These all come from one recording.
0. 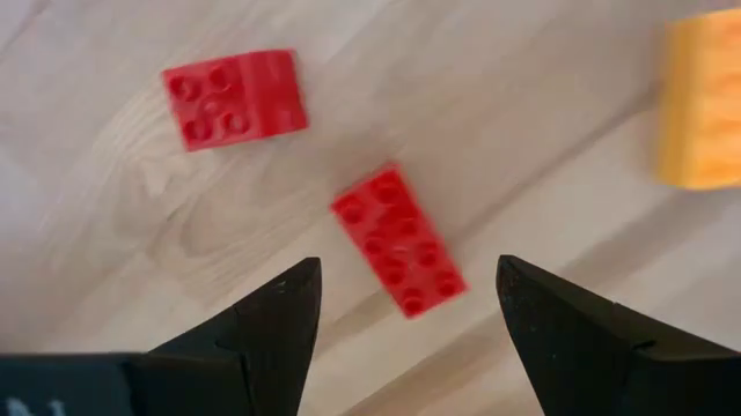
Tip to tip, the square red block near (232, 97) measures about 1.9 inches.
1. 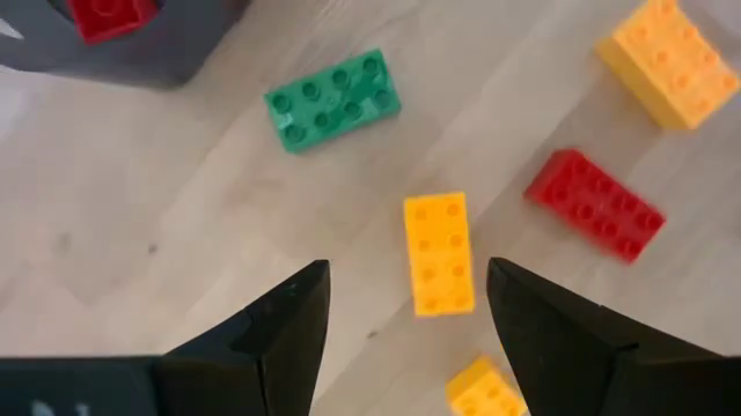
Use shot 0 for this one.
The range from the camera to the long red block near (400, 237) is 6.2 inches.
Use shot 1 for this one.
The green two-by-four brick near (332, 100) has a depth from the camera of 7.3 inches.
